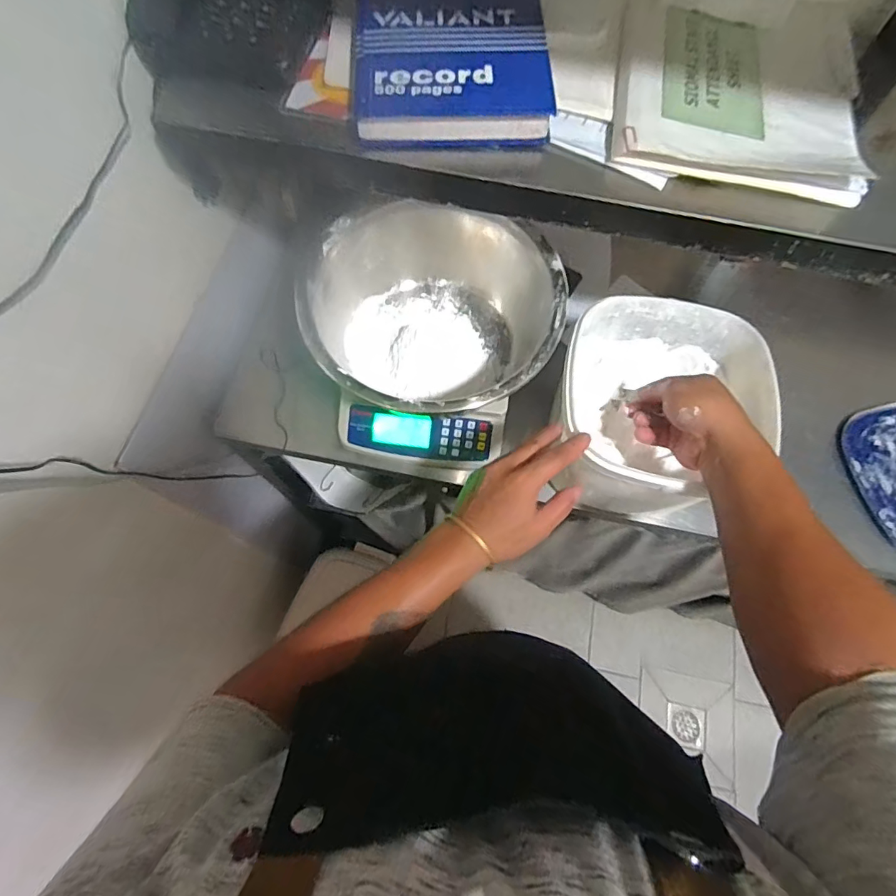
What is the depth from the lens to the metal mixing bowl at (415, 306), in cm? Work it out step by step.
Opposite edges: (294, 301), (567, 301)
Actual size across the view: about 33.4 cm
Apparent size = 567 - 294 = 273 px
Focal length: about 490 px
Depth = focal length * actual size / apparent size = 490 * 33.4 / 273 = 59.9 cm
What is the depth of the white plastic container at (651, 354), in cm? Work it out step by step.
Opposite edges: (550, 415), (781, 414)
Actual size across the view: about 26.5 cm
Apparent size = sqrt((781 - 550)^2 + (415 - 414)^2) = 231 px
Depth = focal length * actual size / apparent size = 490 * 26.5 / 231 = 56.2 cm
